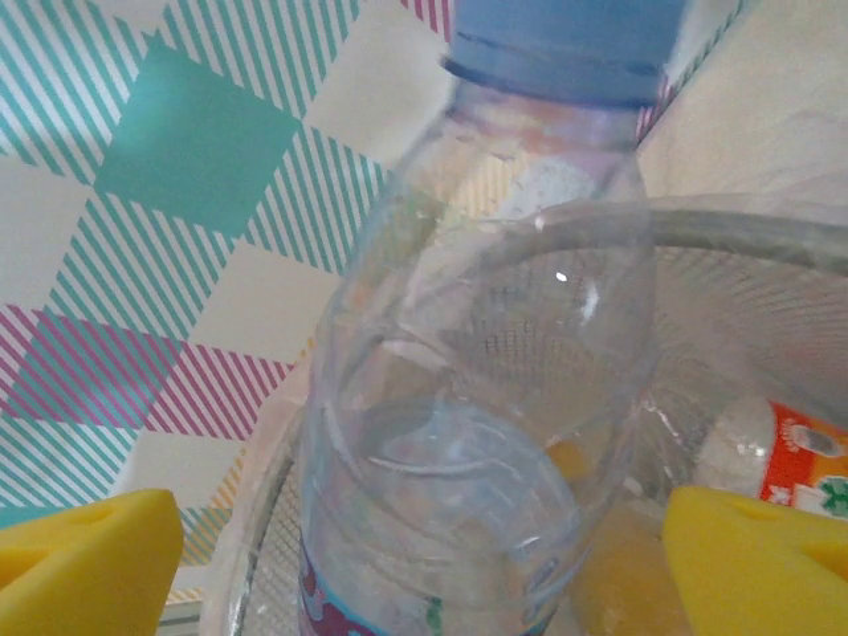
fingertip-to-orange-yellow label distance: 13.3 centimetres.
